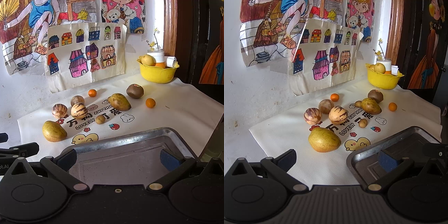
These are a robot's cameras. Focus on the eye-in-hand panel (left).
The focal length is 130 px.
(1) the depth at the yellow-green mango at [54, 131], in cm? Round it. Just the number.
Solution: 30
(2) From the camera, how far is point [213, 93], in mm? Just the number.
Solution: 888
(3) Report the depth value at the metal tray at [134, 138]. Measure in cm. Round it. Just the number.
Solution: 32
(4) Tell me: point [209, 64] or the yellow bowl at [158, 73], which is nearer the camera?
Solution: yellow bowl at [158, 73]
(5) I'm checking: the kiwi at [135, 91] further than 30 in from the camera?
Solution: Nope
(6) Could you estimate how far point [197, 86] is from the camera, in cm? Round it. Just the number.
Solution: 81
